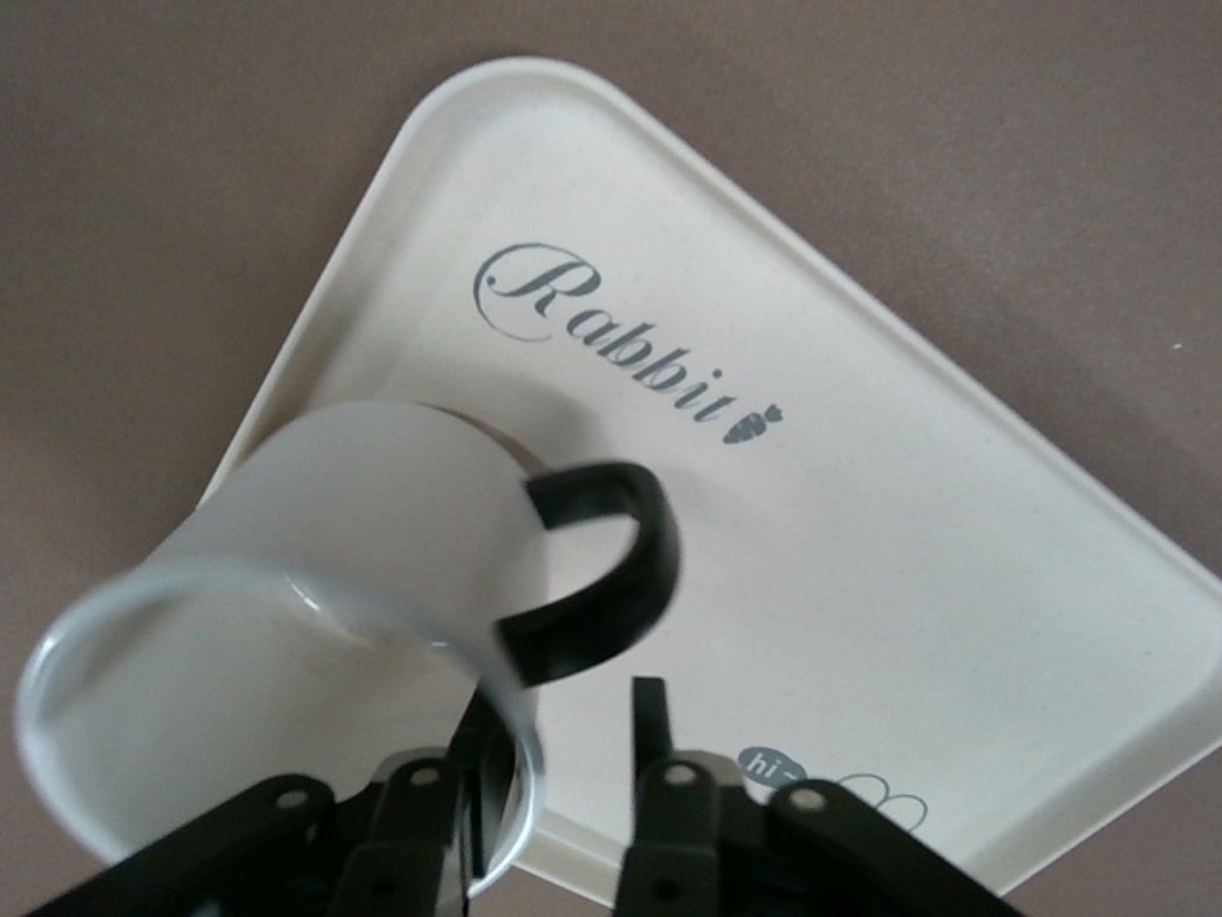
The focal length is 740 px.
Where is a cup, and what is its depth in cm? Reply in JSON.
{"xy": [316, 625], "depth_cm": 21.5}
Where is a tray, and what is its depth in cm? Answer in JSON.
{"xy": [923, 616], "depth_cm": 23.0}
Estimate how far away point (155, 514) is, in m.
0.215
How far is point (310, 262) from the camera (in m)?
0.185
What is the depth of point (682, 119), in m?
0.172
